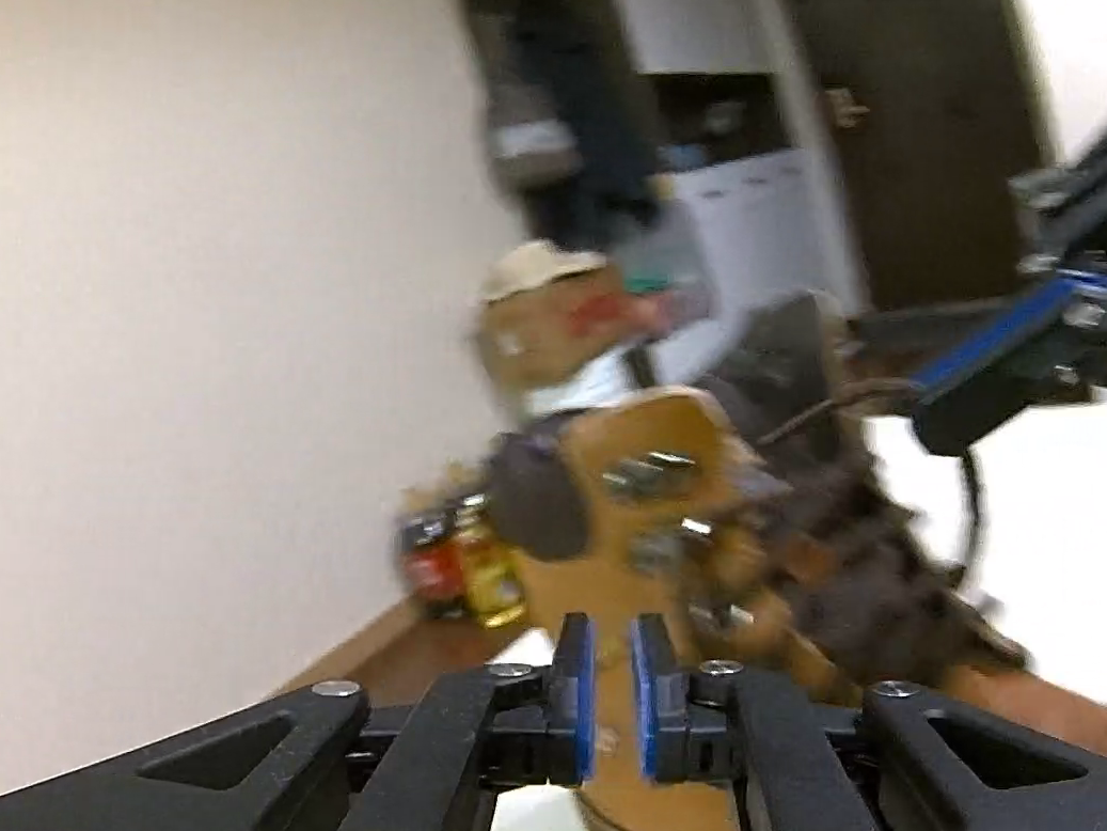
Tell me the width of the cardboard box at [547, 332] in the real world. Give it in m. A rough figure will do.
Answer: 0.3 metres
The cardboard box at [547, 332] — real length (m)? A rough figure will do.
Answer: 0.5 metres
